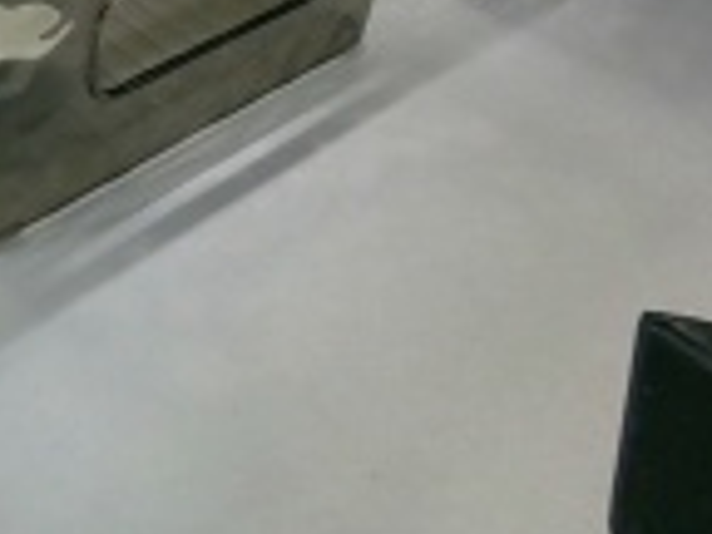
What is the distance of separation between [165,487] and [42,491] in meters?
0.03

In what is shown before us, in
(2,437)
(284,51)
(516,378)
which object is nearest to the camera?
(2,437)

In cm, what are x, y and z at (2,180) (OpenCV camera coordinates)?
(-8.1, -2.0, 23.7)

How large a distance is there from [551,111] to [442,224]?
6.6cm

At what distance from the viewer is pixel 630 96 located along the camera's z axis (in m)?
0.35

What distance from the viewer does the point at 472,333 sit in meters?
0.27

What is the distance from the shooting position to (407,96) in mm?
327

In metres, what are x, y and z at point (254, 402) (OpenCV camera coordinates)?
(-0.023, 0.030, 0.239)

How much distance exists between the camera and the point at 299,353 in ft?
0.82

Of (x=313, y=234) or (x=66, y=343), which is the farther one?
(x=313, y=234)

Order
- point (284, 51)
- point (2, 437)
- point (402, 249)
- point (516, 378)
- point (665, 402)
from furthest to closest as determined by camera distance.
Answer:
point (284, 51)
point (402, 249)
point (516, 378)
point (2, 437)
point (665, 402)

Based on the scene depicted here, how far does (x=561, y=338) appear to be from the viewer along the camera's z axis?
10.75 inches

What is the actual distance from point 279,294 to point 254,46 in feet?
0.23

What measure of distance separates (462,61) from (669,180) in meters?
0.07

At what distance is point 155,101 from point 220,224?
35 mm

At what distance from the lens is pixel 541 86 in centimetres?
34.4

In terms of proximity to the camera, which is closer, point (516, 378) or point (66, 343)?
point (66, 343)

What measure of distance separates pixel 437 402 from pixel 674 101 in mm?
150

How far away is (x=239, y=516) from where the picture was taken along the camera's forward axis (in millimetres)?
218

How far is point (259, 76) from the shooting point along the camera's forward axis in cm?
30.1

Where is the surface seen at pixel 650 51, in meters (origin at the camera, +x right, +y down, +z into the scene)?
(0.090, -0.068, 0.368)

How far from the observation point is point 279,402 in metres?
0.24
